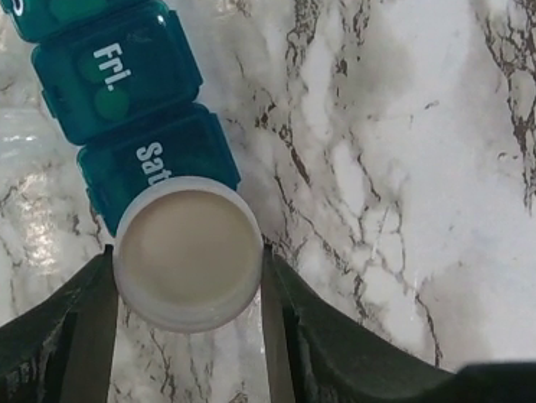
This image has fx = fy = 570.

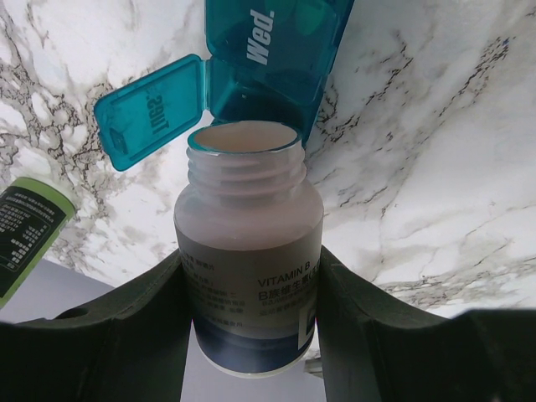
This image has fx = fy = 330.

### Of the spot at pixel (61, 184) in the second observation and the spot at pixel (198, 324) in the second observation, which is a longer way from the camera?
spot at pixel (61, 184) in the second observation

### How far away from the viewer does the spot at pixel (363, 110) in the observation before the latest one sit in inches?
7.1

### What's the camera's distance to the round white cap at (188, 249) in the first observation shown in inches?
5.6

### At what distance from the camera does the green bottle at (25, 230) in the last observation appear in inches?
9.3

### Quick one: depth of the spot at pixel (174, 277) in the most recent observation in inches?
4.0

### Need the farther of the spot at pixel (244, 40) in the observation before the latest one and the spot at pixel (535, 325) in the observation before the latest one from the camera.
spot at pixel (535, 325) in the observation before the latest one

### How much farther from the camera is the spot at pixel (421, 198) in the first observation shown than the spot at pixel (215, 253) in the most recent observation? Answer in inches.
3.7

